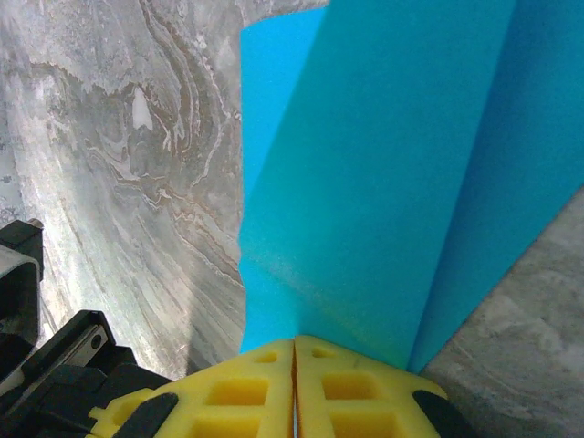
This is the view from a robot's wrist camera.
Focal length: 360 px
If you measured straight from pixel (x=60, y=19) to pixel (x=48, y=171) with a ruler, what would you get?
17.3cm.

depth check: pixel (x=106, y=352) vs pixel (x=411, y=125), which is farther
Pixel (x=106, y=352).

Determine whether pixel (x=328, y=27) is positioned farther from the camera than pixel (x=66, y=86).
No.

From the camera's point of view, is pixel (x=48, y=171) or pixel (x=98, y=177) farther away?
Pixel (x=48, y=171).

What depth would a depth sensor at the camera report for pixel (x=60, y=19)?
21.9cm.

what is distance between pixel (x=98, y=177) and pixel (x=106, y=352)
10.9cm.

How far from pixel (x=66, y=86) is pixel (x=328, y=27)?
23.9cm.

